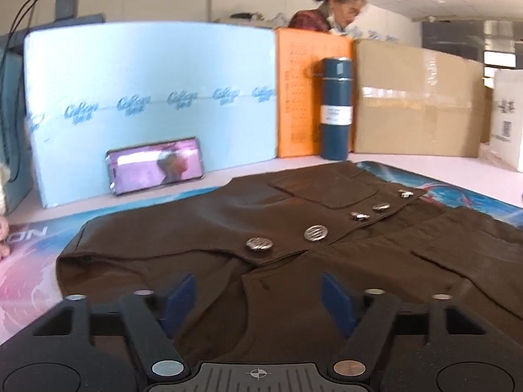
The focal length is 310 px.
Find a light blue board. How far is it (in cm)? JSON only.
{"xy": [151, 104], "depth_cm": 47.4}
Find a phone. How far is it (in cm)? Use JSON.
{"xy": [157, 170], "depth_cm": 49.0}
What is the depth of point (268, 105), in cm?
62.2
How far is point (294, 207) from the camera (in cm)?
35.6
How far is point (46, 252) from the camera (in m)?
0.283
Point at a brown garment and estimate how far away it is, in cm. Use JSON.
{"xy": [342, 261], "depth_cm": 24.7}
